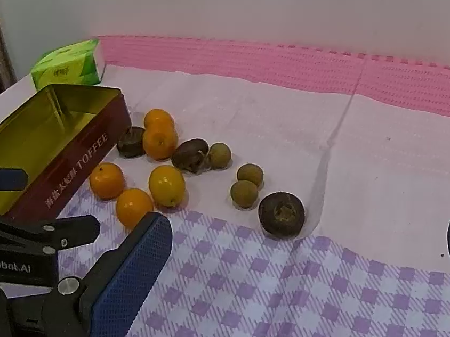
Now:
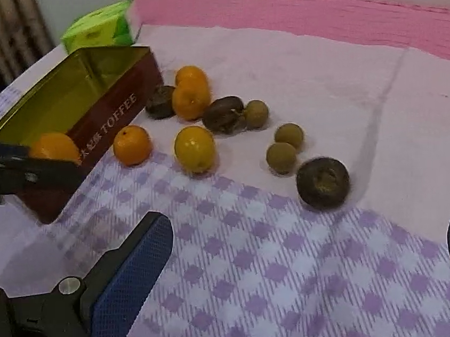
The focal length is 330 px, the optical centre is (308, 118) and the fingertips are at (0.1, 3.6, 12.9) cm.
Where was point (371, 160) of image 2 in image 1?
[322, 195]
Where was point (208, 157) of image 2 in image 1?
[180, 193]
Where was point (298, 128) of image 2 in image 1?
[257, 168]
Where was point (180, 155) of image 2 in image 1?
[154, 191]
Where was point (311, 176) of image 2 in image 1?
[272, 209]
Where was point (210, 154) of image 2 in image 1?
[181, 190]
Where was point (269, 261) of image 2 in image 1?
[239, 281]
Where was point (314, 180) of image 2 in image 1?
[275, 212]
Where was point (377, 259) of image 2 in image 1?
[331, 276]
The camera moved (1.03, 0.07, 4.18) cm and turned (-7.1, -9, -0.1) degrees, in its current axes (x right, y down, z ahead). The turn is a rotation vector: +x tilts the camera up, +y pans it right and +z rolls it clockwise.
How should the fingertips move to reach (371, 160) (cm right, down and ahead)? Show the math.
In image 1: (322, 195)
Lens distortion: small
Corrected for the turn = (322, 195) rotated by (7.1, 9, 0.1) degrees = (374, 154)
Parallax in y = 154 − 160 = -6 px, too small to triangulate
Depth ≈ 26.8 cm
Right of the camera = (x − centre x) × depth ÷ focal length = (371 − 308) × 26.8 ÷ 330 = 5.1 cm
Down from the camera = (y − centre y) × depth ÷ focal length = (160 − 118) × 26.8 ÷ 330 = 3.4 cm
From the fingertips = (right, down, depth) − fingertips = (5.1, 3.4, 26.8) − (0.1, 3.6, 12.9) = (5.0, -0.2, 13.9) cm
Would the fingertips close on that exact spot? no
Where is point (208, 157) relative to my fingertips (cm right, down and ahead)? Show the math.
In image 1: (180, 193)
Lens distortion: too large to triangulate
Depth ≈ 26.6 cm
Right of the camera ≈ -8.4 cm
Down from the camera ≈ 3.3 cm
From the fingertips = (right, down, depth) − fingertips = (-8.4, 3.3, 26.6) − (0.1, 3.6, 12.9) = (-8.5, -0.3, 13.7) cm
Would the fingertips close on that exact spot? no
